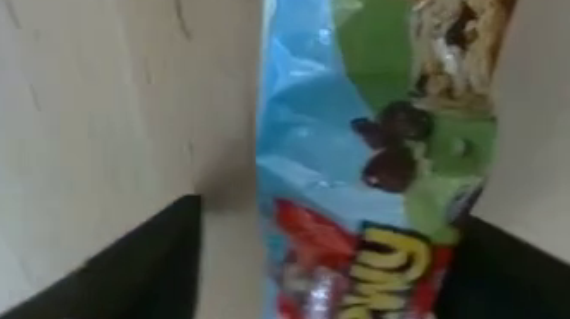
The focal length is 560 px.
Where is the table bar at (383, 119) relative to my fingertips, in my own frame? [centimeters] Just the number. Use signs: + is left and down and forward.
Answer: -1, -3, -2
